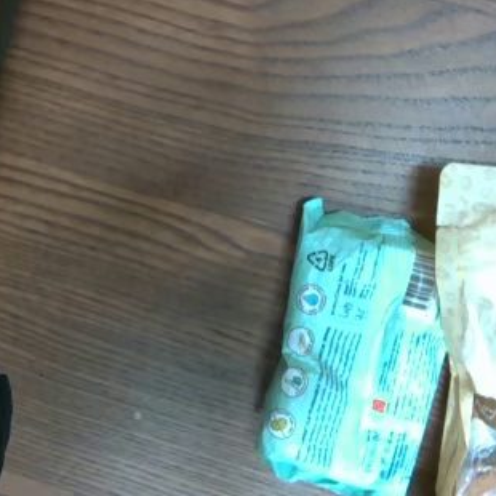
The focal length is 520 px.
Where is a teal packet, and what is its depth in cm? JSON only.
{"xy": [354, 386], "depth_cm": 22.6}
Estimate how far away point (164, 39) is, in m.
0.248
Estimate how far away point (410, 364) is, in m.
0.228
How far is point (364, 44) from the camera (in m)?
0.241
